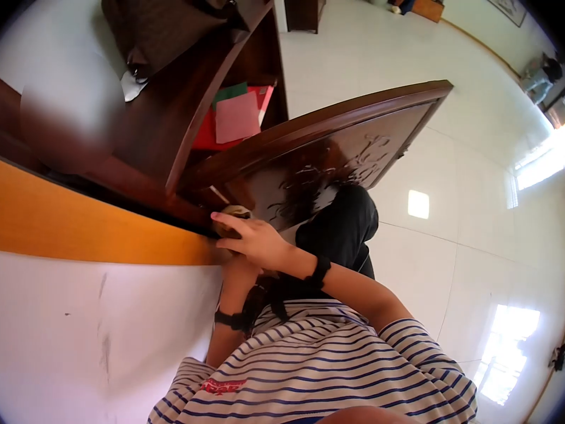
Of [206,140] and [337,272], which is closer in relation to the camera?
[337,272]

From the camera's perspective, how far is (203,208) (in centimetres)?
39.1

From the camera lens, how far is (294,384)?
0.588ft

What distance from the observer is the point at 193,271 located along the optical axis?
405 millimetres

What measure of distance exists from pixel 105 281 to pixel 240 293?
0.885 ft

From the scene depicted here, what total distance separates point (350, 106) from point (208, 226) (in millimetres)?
350

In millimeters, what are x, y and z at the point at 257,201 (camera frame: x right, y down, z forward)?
(-68, -29, 590)

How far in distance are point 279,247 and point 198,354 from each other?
0.39 metres

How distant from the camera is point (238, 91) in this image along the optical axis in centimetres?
74.5

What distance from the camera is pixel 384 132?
1.498ft

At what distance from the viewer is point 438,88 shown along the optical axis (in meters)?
0.34

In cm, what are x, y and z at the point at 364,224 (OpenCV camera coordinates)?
(20.9, 2.9, 52.4)

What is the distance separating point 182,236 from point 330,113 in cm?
32.0

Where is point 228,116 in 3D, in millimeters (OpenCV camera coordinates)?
(-189, -346, 715)

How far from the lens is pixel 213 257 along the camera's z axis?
47.2 cm

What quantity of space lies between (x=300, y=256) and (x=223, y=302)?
18.7 cm

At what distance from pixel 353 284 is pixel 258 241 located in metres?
0.18

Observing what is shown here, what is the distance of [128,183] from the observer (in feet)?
0.64

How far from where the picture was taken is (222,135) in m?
0.70
